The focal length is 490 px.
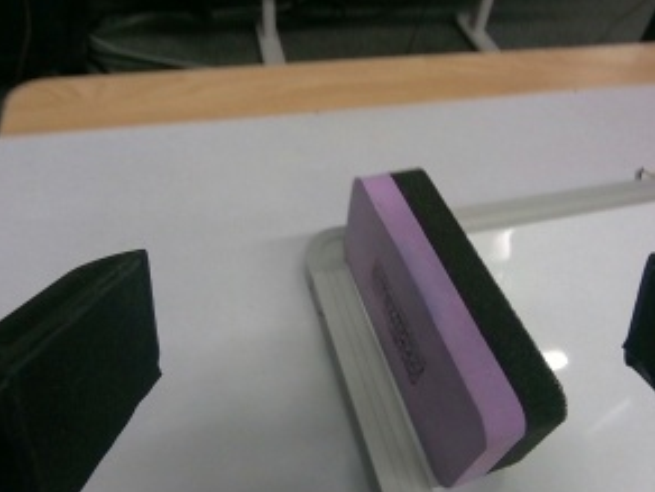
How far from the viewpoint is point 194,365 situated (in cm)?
19.7

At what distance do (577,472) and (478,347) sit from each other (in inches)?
2.93

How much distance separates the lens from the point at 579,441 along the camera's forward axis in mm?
175

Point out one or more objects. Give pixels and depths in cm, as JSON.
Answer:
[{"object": "foam eraser", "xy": [447, 329], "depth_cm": 14.3}]

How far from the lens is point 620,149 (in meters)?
0.310

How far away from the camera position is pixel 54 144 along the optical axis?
0.928 ft

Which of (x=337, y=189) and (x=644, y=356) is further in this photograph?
(x=337, y=189)

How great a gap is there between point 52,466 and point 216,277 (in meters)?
0.165

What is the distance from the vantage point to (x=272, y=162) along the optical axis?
0.928ft

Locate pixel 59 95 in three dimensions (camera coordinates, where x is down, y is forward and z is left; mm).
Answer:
(-106, 351, 189)

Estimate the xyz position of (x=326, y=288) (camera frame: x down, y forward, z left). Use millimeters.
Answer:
(19, 212, 0)

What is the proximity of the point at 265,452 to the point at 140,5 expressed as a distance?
6.014 ft

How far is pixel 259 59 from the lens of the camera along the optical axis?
156.3 cm

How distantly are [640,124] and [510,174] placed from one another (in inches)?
4.98

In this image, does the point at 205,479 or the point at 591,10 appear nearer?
the point at 205,479

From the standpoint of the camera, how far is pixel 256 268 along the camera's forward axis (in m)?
0.231

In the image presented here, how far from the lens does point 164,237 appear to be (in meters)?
0.241

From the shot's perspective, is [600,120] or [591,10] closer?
[600,120]
